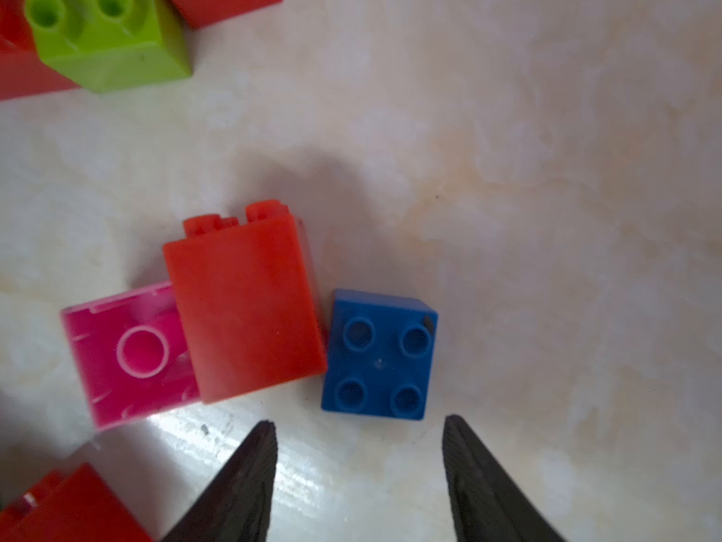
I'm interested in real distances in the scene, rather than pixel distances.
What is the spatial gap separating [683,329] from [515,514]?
120mm

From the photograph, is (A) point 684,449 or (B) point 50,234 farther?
(A) point 684,449

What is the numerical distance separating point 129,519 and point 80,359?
6.3cm

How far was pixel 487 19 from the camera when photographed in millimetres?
109

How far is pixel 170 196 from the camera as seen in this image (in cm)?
10.5

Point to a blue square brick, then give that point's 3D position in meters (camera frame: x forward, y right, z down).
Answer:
(378, 355), at (0.097, 0.005, 0.024)

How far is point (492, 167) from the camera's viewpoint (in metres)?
0.114

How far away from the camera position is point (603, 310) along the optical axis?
0.123m

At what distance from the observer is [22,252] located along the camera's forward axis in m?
0.102

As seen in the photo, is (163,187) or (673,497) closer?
(163,187)

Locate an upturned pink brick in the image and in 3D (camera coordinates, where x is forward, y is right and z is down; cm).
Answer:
(135, 355), at (8.9, -6.3, 2.2)

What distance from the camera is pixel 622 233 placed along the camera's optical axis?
0.121 m

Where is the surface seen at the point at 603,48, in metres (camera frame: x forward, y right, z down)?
(0.114, 0.090, -0.077)

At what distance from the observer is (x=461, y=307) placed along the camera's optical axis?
0.387 feet

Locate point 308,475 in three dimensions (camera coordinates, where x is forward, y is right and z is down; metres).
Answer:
(0.118, -0.019, 0.069)

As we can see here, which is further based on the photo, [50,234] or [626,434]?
[626,434]

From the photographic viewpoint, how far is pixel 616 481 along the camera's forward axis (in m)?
0.130

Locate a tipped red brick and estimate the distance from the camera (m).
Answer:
(244,309), 0.081 m

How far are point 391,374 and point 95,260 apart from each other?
4.05 inches

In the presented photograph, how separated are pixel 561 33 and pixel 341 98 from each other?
0.084 meters
